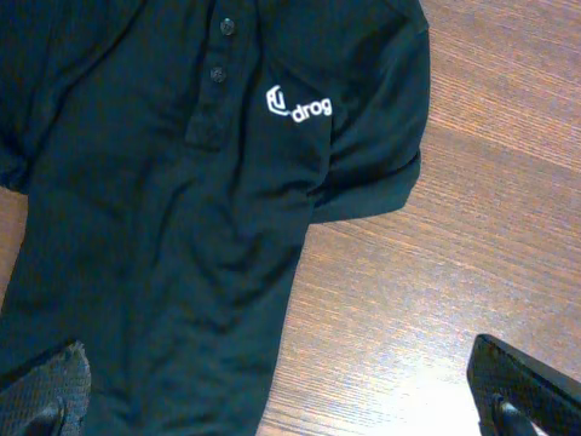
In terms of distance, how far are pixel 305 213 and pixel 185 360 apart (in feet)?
0.474

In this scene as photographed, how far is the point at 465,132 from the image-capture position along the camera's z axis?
1.026 ft

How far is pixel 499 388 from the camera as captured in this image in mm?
84

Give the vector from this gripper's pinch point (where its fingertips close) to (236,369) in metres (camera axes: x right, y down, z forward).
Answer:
(-0.039, 0.083, 0.206)

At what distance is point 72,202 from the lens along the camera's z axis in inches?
11.17

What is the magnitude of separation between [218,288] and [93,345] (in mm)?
103

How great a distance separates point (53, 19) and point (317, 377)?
0.334 meters

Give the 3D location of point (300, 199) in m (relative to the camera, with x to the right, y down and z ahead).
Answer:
(0.007, -0.014, 0.289)

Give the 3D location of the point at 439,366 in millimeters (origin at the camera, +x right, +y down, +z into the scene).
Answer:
(121, 120, 319)

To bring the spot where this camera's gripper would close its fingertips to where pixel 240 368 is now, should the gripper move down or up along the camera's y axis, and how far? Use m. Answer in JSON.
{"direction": "down", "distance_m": 0.082}

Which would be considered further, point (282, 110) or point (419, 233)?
point (419, 233)

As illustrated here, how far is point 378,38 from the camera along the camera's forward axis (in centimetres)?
29.3

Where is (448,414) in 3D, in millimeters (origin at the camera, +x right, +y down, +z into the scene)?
(129, 161, 321)

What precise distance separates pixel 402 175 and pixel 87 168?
0.233 m

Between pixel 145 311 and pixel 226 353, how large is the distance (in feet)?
0.227

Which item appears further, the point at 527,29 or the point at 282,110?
the point at 527,29

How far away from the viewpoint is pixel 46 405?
0.077m

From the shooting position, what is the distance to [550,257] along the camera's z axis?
32.1cm

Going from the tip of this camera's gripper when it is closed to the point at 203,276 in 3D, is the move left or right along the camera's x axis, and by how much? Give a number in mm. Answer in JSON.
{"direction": "left", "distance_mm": 62}

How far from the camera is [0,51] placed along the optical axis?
278 mm

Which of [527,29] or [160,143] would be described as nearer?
[160,143]

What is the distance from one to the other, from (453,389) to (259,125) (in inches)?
10.26

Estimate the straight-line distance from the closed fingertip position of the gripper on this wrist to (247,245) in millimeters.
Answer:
205

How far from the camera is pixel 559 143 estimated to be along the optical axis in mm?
318

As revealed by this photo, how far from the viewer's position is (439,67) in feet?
1.015
